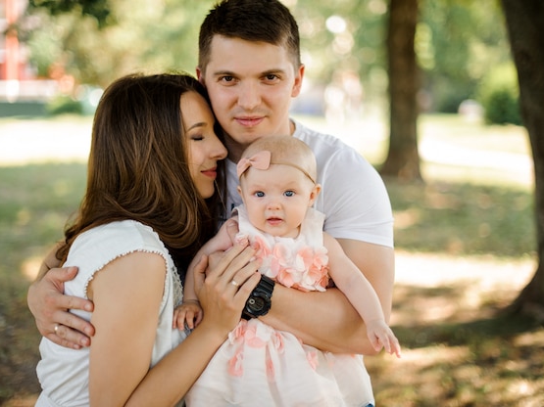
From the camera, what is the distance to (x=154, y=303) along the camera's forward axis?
2.37m

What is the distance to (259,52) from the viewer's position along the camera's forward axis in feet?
9.78

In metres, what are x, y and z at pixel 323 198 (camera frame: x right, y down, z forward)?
(0.23, -0.02, 2.94)

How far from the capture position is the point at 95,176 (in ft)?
9.01

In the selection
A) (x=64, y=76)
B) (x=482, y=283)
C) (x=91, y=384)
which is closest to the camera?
(x=91, y=384)

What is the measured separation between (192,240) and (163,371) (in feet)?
1.92

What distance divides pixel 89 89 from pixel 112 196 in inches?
1267

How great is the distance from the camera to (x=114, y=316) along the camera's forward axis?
7.56 ft

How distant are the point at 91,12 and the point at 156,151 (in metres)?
2.62

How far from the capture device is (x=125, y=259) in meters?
2.35

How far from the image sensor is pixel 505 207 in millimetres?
11719

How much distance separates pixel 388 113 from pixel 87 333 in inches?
487

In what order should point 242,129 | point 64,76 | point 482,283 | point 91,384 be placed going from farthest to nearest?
point 64,76 > point 482,283 > point 242,129 > point 91,384

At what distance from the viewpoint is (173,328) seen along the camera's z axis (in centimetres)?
259

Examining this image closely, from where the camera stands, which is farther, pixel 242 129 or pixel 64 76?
pixel 64 76

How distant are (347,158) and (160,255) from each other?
1014 mm

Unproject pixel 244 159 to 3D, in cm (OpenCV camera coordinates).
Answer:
(-11, -18, 276)

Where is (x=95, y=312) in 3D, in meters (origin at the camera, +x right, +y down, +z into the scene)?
(-0.62, 0.38, 2.34)

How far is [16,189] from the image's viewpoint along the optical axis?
12.2 m

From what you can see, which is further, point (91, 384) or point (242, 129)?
point (242, 129)

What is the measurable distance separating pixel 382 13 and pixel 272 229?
687 inches

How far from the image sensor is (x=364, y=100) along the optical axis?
4394 centimetres

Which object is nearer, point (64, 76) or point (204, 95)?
point (204, 95)
